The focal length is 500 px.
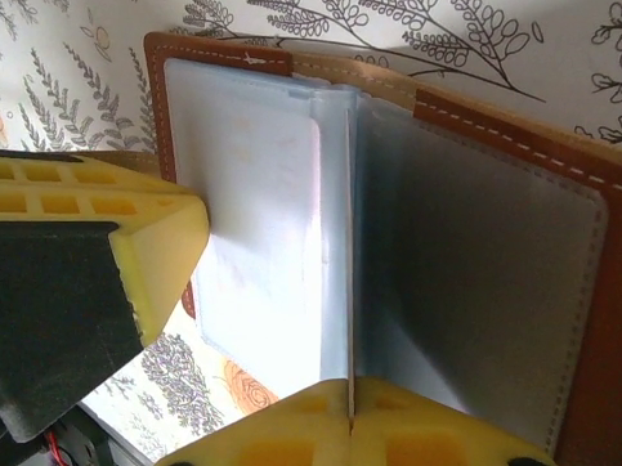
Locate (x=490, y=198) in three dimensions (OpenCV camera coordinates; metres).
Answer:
(0.033, -0.006, 0.089)

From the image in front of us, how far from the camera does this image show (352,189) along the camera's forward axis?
112mm

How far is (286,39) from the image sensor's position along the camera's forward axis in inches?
4.79

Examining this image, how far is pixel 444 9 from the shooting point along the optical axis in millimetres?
94

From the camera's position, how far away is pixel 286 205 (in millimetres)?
126

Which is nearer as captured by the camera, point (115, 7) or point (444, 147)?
point (444, 147)

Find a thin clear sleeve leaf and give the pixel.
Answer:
(349, 237)

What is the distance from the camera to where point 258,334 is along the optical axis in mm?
156

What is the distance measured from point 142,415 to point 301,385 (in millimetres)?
180

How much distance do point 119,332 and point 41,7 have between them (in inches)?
5.46

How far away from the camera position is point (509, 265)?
0.090 meters

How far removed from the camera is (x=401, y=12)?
0.327 feet

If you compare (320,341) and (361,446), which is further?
(320,341)

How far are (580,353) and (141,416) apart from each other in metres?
0.266

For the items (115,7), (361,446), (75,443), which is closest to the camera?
(361,446)

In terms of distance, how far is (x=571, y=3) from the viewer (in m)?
0.079

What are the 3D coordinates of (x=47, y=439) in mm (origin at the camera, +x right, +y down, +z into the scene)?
(-199, 156, 399)

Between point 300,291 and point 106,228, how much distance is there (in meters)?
0.050
